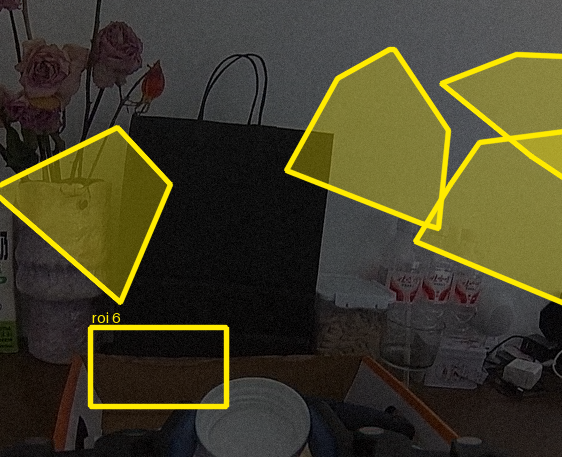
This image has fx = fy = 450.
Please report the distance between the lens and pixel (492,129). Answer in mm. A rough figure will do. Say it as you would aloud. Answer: seven hundred twenty-eight millimetres
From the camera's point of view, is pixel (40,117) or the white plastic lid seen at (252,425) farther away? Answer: pixel (40,117)
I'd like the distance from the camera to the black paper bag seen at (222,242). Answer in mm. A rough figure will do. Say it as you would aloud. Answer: five hundred sixty millimetres
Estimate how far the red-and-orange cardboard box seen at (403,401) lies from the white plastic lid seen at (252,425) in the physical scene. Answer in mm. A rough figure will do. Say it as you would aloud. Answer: three hundred forty-three millimetres
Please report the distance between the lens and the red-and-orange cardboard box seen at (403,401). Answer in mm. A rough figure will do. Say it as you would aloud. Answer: four hundred twenty-nine millimetres
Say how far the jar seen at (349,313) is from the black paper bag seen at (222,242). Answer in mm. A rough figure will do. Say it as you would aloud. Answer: one hundred ninety-five millimetres
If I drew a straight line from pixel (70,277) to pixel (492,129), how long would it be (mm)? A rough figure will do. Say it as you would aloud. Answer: seven hundred twelve millimetres
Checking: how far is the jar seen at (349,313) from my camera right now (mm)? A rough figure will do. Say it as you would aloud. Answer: five hundred ninety-six millimetres
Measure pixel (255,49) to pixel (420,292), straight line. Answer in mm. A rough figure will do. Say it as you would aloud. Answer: four hundred forty-eight millimetres
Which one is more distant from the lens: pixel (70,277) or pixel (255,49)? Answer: pixel (255,49)
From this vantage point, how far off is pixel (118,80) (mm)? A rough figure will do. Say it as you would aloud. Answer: four hundred sixty-two millimetres
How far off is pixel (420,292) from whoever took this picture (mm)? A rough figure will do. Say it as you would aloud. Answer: six hundred eighty-one millimetres
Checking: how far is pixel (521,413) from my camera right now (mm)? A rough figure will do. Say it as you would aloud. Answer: five hundred forty millimetres
